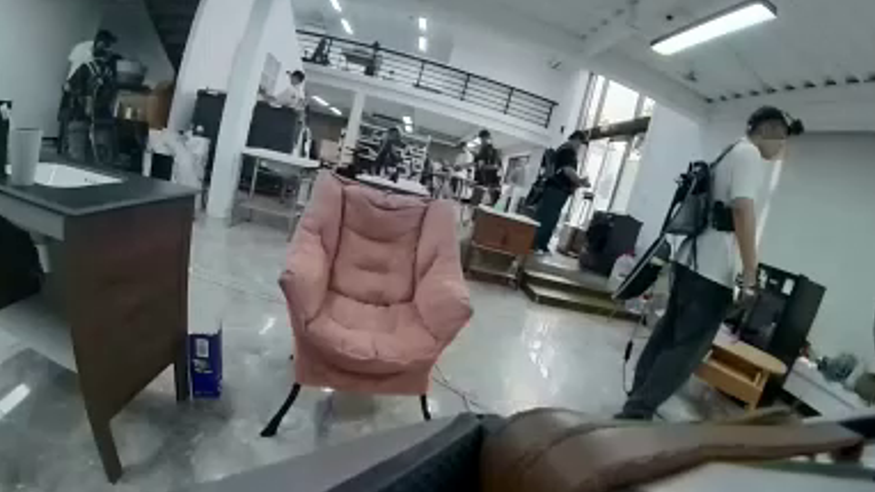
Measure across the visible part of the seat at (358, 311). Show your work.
True size ~ 52.9 cm
Edges: (286, 303), (463, 324)
Apparent size = sqrt((463 - 286)**2 + (324 - 303)**2) = 178 px
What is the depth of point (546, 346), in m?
2.377
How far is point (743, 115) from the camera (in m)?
3.196
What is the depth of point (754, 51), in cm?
226.8
